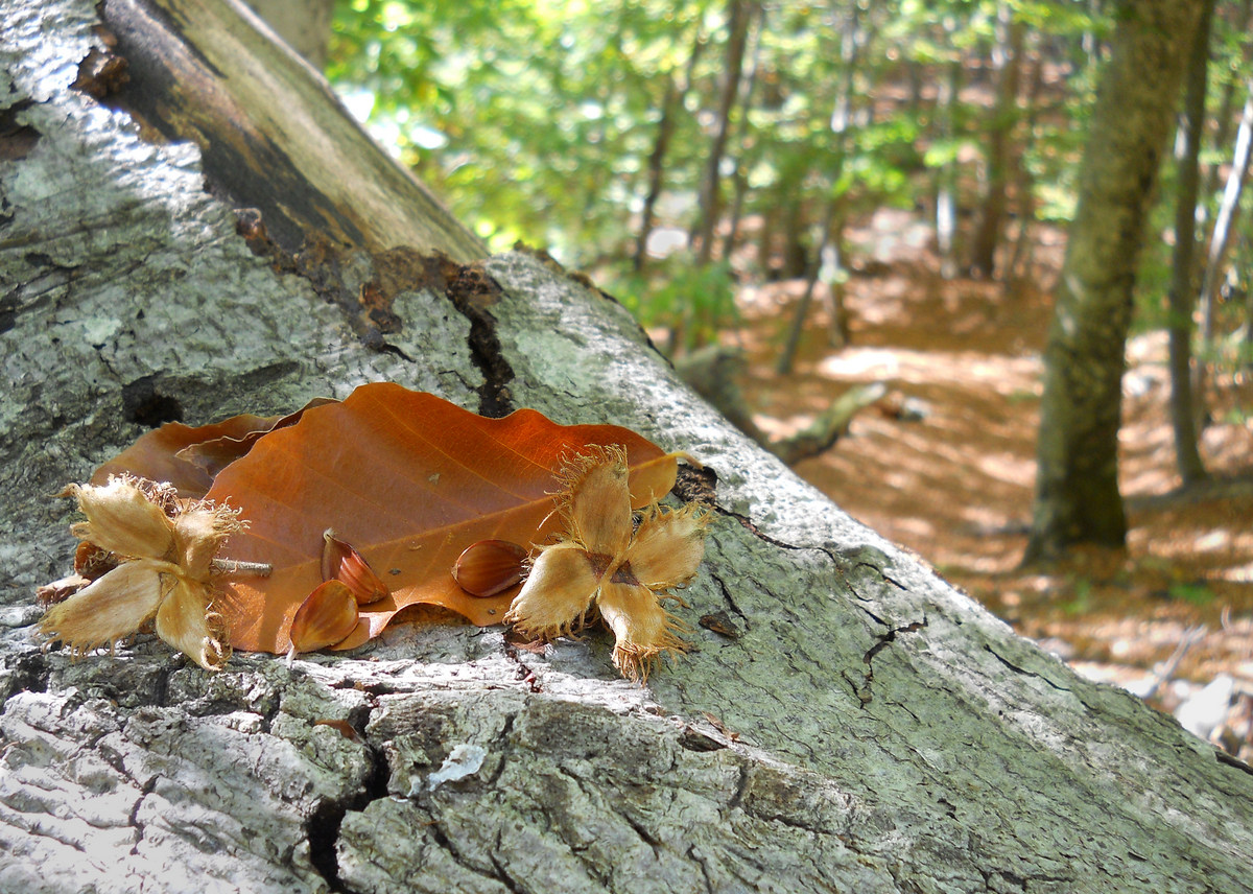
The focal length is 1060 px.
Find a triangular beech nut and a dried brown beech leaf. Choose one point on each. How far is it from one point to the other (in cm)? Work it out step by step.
Triangular beech nut: at (324, 617), depth: about 18.0 cm
Dried brown beech leaf: at (400, 503), depth: about 19.3 cm
Difference across the image: about 2.1 cm
Depth difference = 19.3 - 18.0 = 1.3 cm
Total distance = sqrt(difference across the image^2 + depth difference^2) = sqrt(2.1^2 + 1.3^2) = 2.5 cm
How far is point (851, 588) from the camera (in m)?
0.204
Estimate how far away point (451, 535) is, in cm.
19.2
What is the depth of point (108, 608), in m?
0.173
